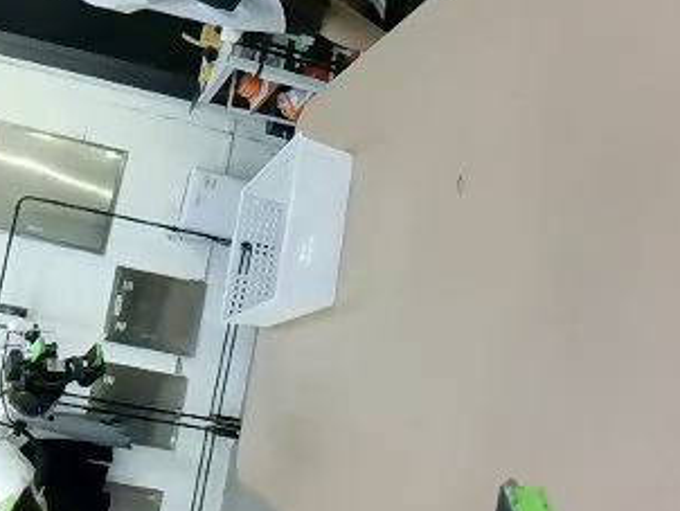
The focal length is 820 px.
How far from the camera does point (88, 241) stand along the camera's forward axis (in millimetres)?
4052

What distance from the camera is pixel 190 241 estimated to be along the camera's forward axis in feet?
13.873

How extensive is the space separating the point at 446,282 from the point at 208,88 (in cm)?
280.6

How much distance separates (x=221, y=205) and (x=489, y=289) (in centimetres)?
363.6

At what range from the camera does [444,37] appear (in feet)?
2.658

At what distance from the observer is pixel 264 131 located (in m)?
4.475

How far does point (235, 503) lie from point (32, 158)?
2.071 m

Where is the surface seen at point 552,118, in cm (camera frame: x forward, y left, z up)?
(59.5, -16.1, 10.2)

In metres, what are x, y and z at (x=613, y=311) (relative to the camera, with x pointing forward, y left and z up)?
(0.484, -0.169, -0.034)

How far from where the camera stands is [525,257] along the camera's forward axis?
59.6 cm

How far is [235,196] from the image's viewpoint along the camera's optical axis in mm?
4196

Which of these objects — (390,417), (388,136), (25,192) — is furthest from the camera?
(25,192)

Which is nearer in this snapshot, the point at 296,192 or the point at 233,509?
the point at 296,192

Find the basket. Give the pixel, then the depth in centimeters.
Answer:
[293, 237], 95.4 centimeters

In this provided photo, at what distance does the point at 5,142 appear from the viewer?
3.973m

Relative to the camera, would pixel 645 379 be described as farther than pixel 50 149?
No

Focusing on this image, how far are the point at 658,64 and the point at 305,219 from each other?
0.541 m

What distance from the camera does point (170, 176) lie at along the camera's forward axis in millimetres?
4263
